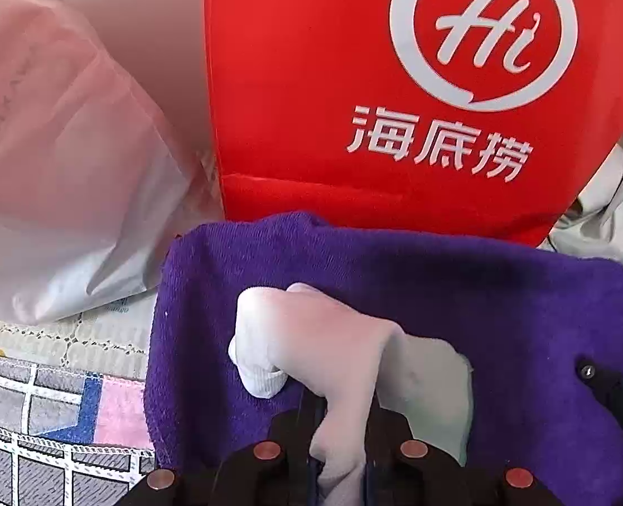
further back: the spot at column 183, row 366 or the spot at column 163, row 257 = spot at column 163, row 257
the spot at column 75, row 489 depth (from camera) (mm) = 111
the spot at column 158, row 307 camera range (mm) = 144
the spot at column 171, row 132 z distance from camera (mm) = 169
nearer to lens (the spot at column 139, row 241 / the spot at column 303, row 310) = spot at column 303, row 310
